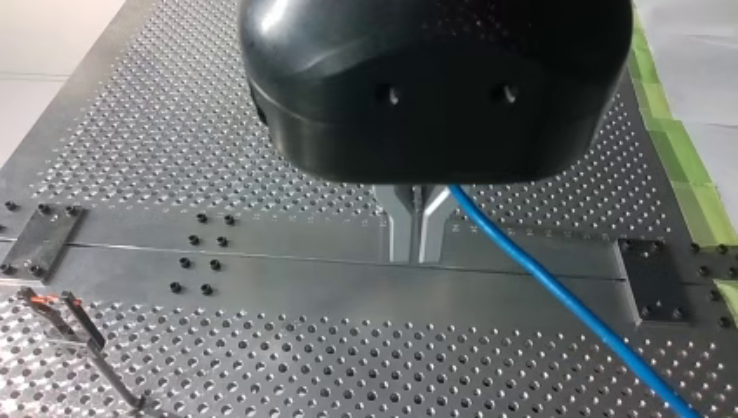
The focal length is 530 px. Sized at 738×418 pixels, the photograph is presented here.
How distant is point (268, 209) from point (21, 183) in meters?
0.29

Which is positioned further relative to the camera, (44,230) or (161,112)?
(161,112)

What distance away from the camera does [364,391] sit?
455 millimetres

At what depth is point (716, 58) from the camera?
2.654 feet

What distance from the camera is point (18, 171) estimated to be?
2.031 feet

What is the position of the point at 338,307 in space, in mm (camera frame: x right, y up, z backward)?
(-35, -79, -508)

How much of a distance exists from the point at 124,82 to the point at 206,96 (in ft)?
0.40

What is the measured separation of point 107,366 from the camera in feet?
1.29

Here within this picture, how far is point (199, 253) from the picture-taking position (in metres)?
0.55

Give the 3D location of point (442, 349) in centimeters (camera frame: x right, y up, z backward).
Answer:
(6.2, -11.3, -48.1)

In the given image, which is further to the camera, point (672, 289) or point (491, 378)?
point (672, 289)

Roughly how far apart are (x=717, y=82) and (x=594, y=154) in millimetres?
274

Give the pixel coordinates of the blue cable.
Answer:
(559,296)

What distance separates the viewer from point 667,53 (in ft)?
2.66

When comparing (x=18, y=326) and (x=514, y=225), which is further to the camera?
(x=514, y=225)

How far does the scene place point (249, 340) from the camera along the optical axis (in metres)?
0.48

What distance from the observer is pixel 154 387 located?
1.490 ft

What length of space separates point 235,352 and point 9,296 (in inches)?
9.21
